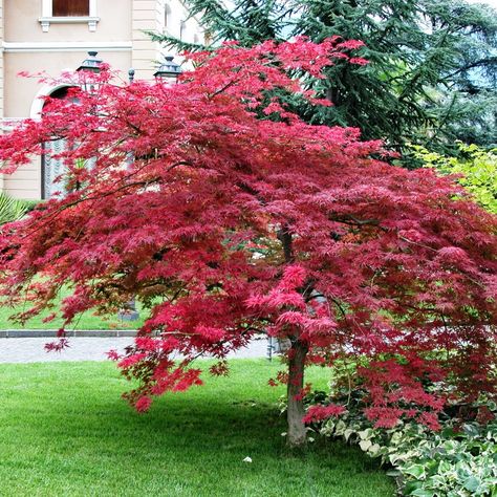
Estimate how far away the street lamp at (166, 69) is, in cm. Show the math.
Edges: (173, 56), (158, 79)
Physical size ≈ 27.7 cm
Size in the image = √((173 - 158)² + (79 - 56)²) = 27 px
Focal length ≈ 800 px
Depth = focal length · physical size / size in the image = 800 · 27.7 / 27 = 820.7 cm
